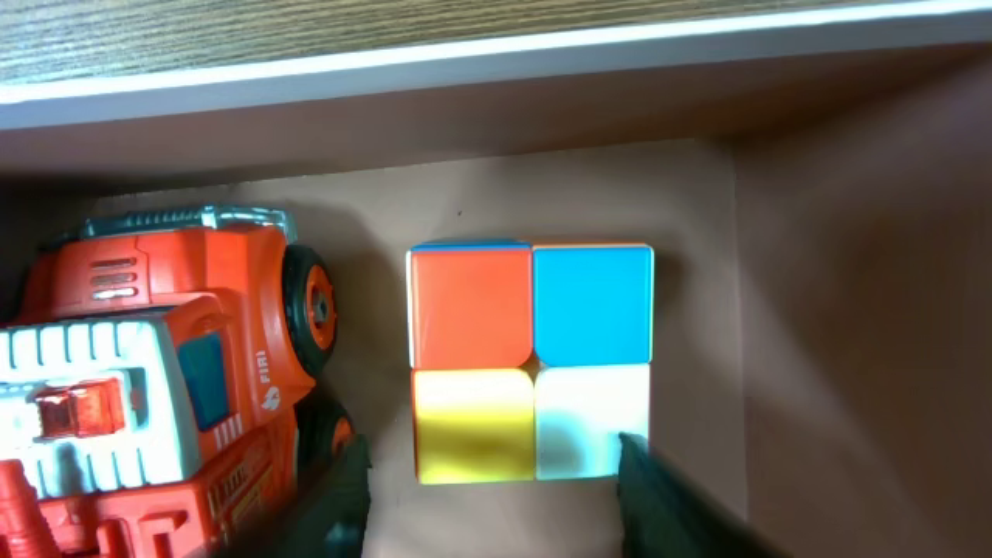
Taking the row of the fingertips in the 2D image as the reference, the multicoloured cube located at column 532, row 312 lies above it.
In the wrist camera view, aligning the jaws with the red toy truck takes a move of 6 centimeters left and 2 centimeters up.
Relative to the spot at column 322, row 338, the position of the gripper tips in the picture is lower.
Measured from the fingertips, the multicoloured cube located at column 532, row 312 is 3 centimeters away.
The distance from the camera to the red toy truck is 9 centimeters.
